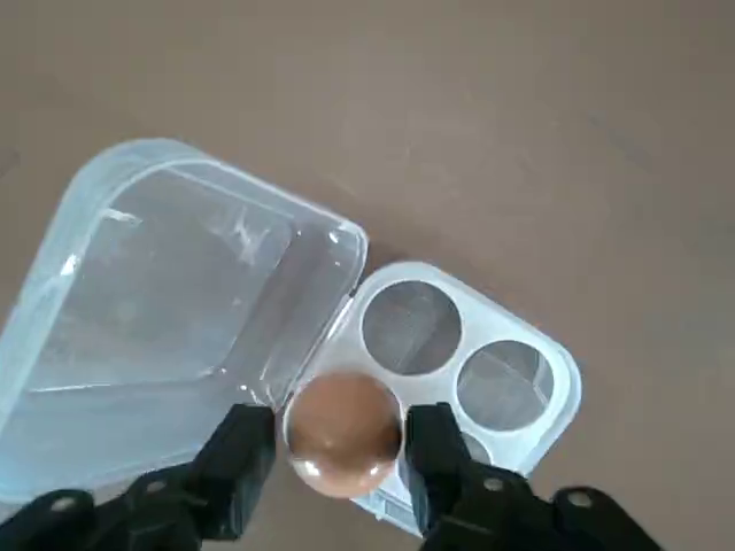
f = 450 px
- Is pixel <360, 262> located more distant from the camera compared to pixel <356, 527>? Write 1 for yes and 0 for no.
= 0
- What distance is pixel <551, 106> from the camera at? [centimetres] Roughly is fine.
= 19
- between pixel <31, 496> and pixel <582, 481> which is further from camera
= pixel <582, 481>
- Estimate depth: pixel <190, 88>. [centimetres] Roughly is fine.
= 20
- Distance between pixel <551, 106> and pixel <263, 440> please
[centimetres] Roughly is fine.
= 18
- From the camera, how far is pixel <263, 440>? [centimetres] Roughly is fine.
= 11
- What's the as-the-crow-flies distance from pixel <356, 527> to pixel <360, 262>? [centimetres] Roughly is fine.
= 15
